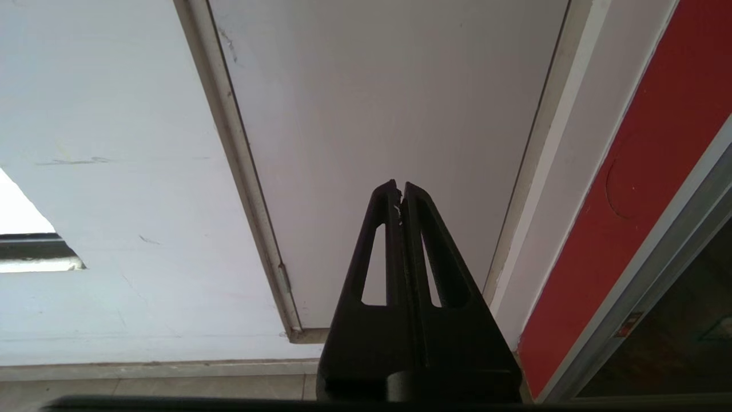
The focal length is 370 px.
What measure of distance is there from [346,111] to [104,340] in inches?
39.51

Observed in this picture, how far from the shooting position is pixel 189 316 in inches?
38.77

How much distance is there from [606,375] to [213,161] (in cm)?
95.1

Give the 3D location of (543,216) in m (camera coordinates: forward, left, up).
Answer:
(0.747, -0.356, -0.018)

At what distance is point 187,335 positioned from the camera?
104.8cm

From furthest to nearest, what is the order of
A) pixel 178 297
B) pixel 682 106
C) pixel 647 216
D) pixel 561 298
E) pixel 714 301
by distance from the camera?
1. pixel 178 297
2. pixel 561 298
3. pixel 714 301
4. pixel 647 216
5. pixel 682 106

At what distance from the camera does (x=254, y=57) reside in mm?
564

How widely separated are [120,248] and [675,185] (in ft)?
3.30

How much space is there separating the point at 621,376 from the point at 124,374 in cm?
140.5

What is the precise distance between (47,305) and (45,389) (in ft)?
1.49

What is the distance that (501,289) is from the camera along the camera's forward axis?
0.93 meters

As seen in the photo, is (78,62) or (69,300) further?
(69,300)

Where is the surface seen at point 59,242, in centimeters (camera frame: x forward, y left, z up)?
(87.4, 72.4, -8.2)

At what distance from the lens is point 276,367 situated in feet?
3.80

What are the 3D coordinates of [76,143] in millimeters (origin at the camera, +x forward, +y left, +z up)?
(628, 490, 108)

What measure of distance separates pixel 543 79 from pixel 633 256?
0.31m

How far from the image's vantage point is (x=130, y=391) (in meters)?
1.15

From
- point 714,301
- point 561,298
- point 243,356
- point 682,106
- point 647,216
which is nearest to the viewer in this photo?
point 682,106

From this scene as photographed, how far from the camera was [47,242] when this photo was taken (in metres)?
0.88

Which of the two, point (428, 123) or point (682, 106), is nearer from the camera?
point (682, 106)

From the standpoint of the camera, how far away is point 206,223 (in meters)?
0.75

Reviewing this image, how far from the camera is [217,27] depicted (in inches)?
21.07
